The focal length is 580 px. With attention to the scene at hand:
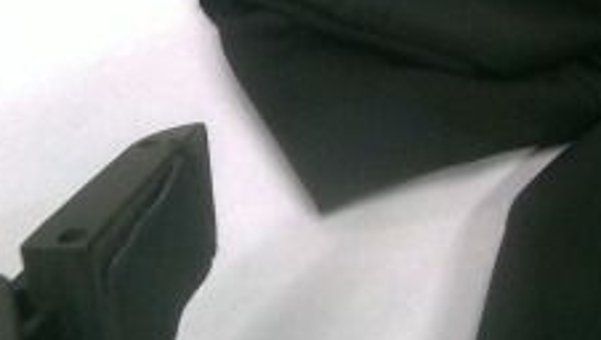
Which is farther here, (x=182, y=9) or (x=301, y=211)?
(x=182, y=9)

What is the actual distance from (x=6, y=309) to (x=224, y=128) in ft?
0.390

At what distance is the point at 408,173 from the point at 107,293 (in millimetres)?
120

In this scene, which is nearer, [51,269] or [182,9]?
[51,269]

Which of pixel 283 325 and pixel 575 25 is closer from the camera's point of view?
pixel 283 325

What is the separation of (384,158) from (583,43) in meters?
0.085

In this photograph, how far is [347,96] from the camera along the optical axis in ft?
0.621

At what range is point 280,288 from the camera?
16.0cm

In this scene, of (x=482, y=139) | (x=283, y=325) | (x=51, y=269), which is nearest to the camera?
(x=51, y=269)

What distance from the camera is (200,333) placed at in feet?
0.502

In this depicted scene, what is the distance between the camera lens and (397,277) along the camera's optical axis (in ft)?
0.539

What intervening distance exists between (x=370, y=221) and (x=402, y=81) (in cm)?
5.0

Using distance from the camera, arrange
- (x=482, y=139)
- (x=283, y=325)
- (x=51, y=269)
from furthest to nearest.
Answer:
(x=482, y=139) > (x=283, y=325) > (x=51, y=269)

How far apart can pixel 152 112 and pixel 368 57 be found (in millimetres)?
72

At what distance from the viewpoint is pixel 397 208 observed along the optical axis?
0.175 metres

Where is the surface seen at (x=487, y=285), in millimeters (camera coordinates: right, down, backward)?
(54, 33, -165)

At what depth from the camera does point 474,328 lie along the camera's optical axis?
0.158 metres

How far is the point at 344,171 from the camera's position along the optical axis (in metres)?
0.177

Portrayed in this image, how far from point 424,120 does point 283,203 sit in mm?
53

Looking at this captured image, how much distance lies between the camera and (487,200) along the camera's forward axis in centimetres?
17.9

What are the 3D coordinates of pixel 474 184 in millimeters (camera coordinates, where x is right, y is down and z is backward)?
(56, 5, -182)

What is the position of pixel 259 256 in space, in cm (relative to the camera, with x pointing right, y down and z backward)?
(-1.1, 2.3, -16.4)

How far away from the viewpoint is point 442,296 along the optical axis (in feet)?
0.533
